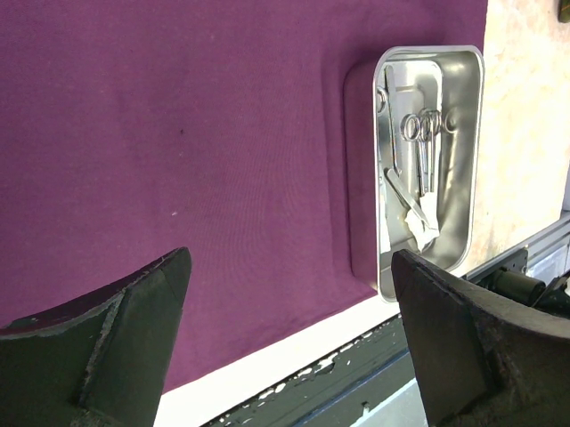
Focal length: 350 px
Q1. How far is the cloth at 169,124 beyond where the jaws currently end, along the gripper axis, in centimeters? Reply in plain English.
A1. Moving straight along its axis, the tool tip reaches the level of the cloth at 169,124 after 11.7 centimeters.

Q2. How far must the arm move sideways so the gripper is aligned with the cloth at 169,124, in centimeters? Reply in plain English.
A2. The left-right offset of the cloth at 169,124 with respect to the end effector is 8.4 centimeters left.

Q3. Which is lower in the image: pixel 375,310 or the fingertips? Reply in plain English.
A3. Pixel 375,310 is lower in the image.

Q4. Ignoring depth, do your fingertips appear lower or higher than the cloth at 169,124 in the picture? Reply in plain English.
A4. In the picture, the fingertips appear lower than the cloth at 169,124.

